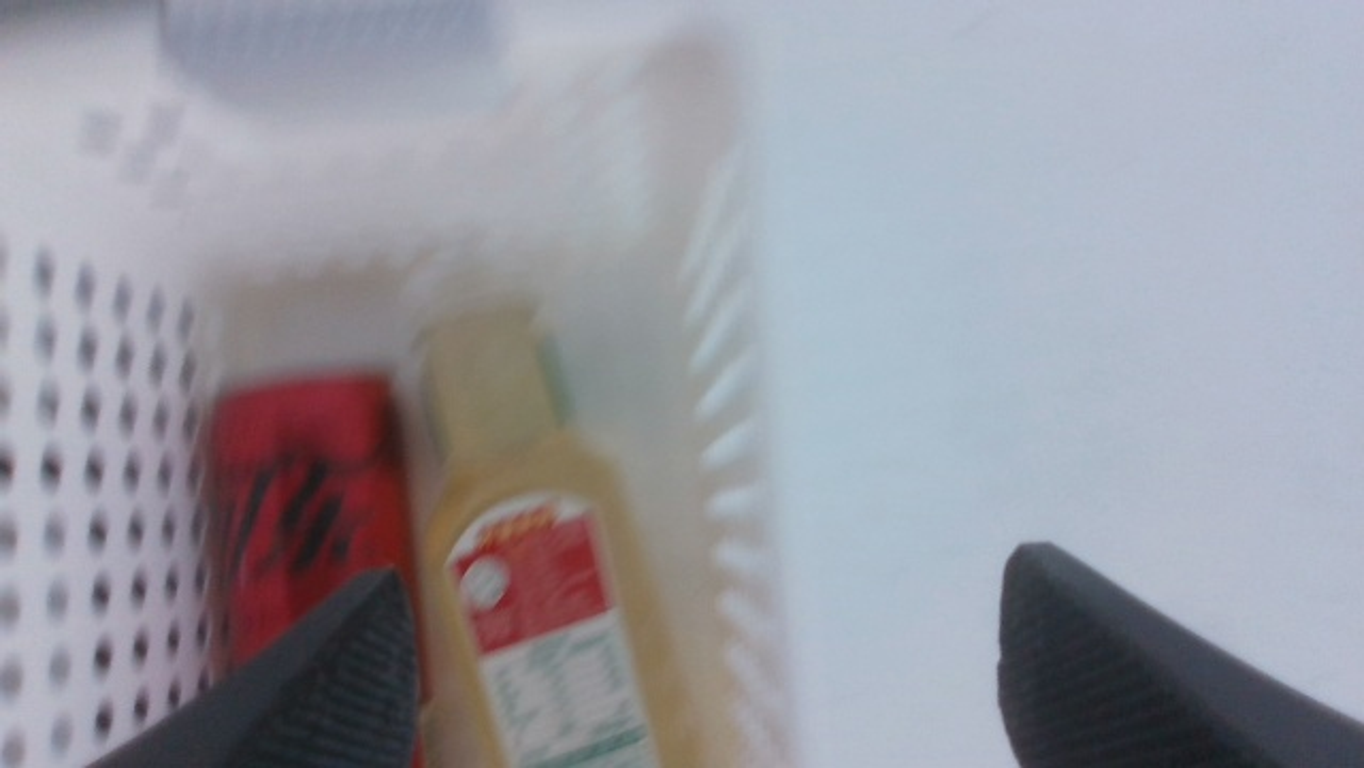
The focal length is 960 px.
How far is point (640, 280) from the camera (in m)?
0.349
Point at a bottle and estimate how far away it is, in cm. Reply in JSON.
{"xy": [533, 557], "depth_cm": 26.1}
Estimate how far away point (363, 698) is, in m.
0.101
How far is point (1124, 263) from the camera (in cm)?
35.3
